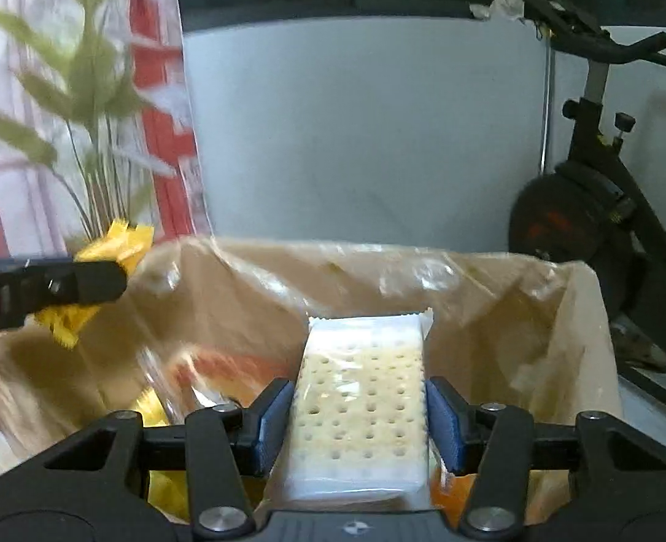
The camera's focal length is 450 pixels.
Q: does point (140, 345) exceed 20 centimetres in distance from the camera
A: yes
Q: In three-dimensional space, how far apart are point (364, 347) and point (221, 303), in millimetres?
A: Best guess: 218 millimetres.
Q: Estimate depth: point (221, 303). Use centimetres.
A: 34.7 centimetres.
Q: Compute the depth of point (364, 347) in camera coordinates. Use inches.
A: I'd say 5.9 inches.
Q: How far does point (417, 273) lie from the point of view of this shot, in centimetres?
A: The camera is 26.2 centimetres from point (417, 273).
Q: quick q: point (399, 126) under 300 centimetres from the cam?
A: yes
